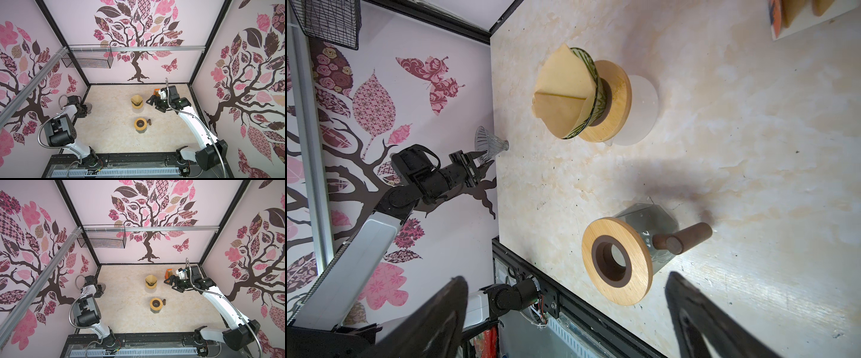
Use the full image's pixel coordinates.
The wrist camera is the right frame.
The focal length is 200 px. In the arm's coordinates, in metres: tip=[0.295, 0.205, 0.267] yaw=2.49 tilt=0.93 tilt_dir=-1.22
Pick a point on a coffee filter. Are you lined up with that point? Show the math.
Coffee filter: pixel (564, 90)
Spot straight below the gripper: (709, 207)
Error right in the image ≈ -0.129 m
Error up in the image ≈ 0.146 m
Image right, in the arm's axes = (cos(yaw), sin(yaw)) = (cos(2.49), sin(2.49)) = (-0.795, 0.606)
Image up, in the arm's axes = (-sin(yaw), cos(yaw)) = (-0.606, -0.795)
Move = error right * image right + error up * image up = -0.129 * (-0.795, 0.606) + 0.146 * (-0.606, -0.795) = (0.014, -0.194) m
New position = tip + move = (0.295, 0.205) + (0.014, -0.194) = (0.309, 0.011) m
Distance to move = sqrt(0.014^2 + (-0.194)^2) = 0.195 m
Lined up (within 0.02 m)? 0.195 >= 0.02, so no
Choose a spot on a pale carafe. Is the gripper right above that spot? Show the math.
Pale carafe: pixel (645, 110)
Spot straight below the gripper: (709, 207)
Error right in the image ≈ -0.065 m
Error up in the image ≈ 0.124 m
Image right, in the arm's axes = (cos(yaw), sin(yaw)) = (cos(2.49), sin(2.49)) = (-0.795, 0.606)
Image up, in the arm's axes = (-sin(yaw), cos(yaw)) = (-0.606, -0.795)
Move = error right * image right + error up * image up = -0.065 * (-0.795, 0.606) + 0.124 * (-0.606, -0.795) = (-0.023, -0.138) m
New position = tip + move = (0.295, 0.205) + (-0.023, -0.138) = (0.272, 0.067) m
Distance to move = sqrt((-0.023)^2 + (-0.138)^2) = 0.140 m
Lined up (within 0.02 m)? 0.140 >= 0.02, so no
